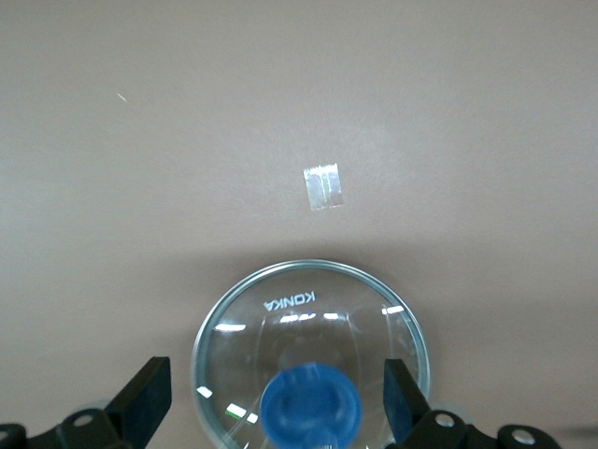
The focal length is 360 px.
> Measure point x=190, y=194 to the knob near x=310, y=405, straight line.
Approx. 6.6 inches.
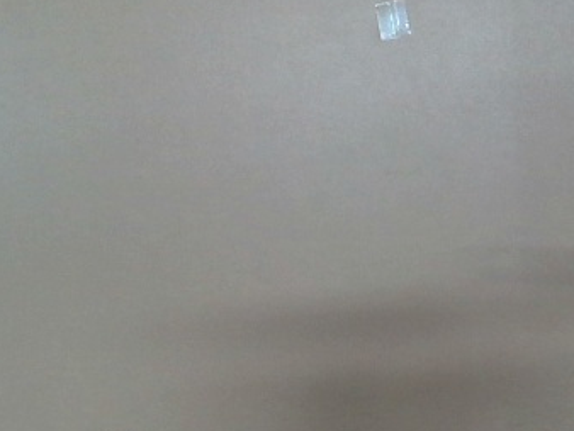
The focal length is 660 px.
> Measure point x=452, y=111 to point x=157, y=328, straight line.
Approx. 12.4 inches.
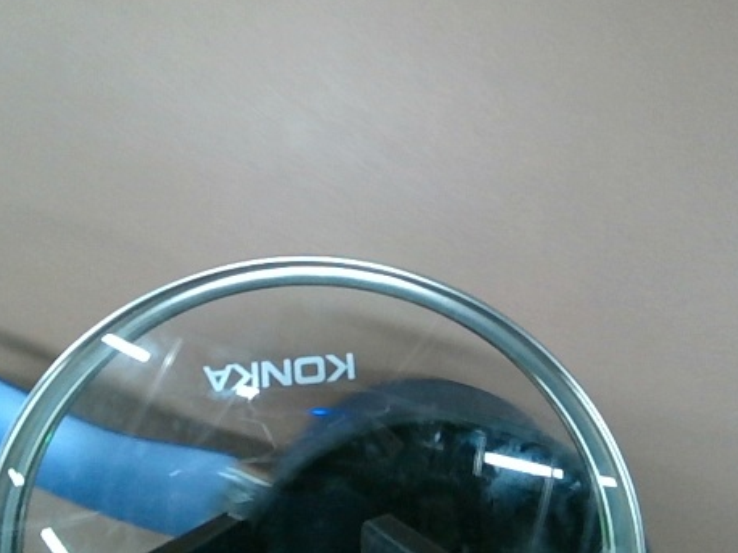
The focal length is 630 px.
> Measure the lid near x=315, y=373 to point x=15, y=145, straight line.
Approx. 9.1 inches.
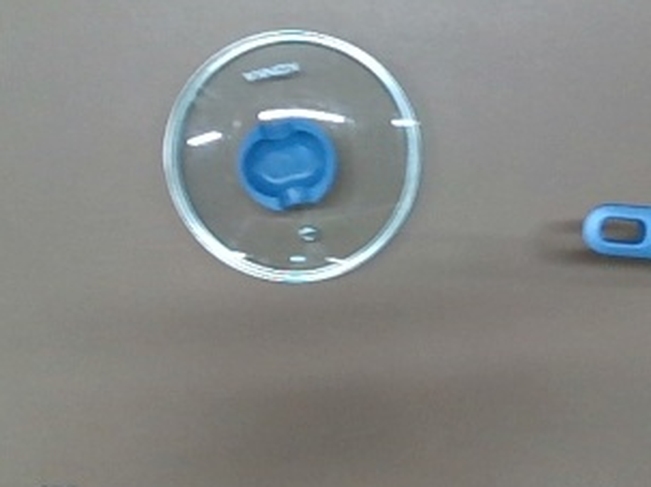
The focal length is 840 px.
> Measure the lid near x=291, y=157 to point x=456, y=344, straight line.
Approx. 7.0 inches.
